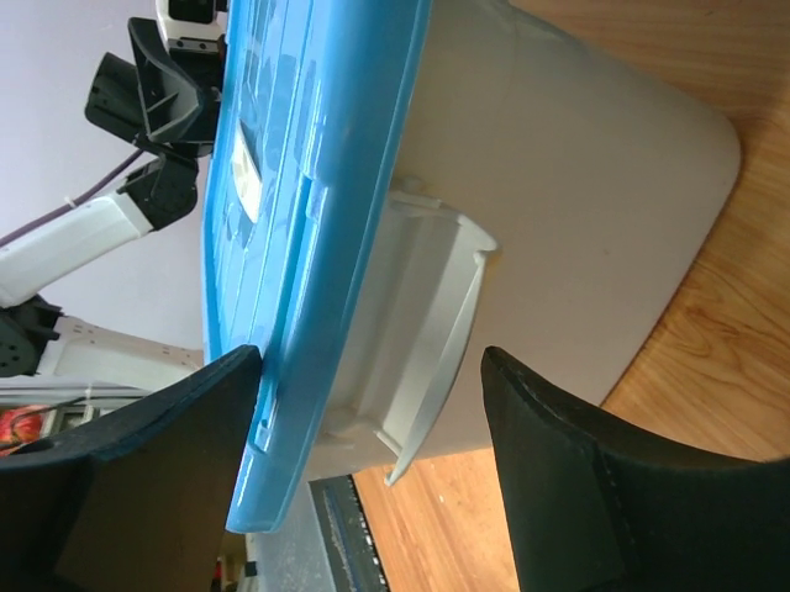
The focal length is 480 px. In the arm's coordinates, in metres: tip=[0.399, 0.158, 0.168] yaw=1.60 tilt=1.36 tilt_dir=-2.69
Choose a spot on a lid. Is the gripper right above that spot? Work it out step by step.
Lid: at (322, 73)
Where the gripper would land: (370, 355)
Gap right in the picture ≈ 0.054 m, after correcting for the viewing angle (in raw pixels, the point is left of the landing spot)
Gap up in the picture ≈ 0.051 m
Picture right, in the arm's axes = (cos(yaw), sin(yaw)) = (cos(1.60), sin(1.60)) = (-0.029, 1.000)
Picture up, in the arm's axes = (-sin(yaw), cos(yaw)) = (-1.000, -0.029)
Move = gap right · picture right + gap up · picture up = 0.054 · (-0.029, 1.000) + 0.051 · (-1.000, -0.029) = (-0.053, 0.053) m
New position = tip + move = (0.399, 0.158) + (-0.053, 0.053) = (0.346, 0.211) m
Length of the move = √((-0.053)² + 0.053²) = 0.075 m
Lined up (within 0.02 m)? 0.075 ≥ 0.02, so no
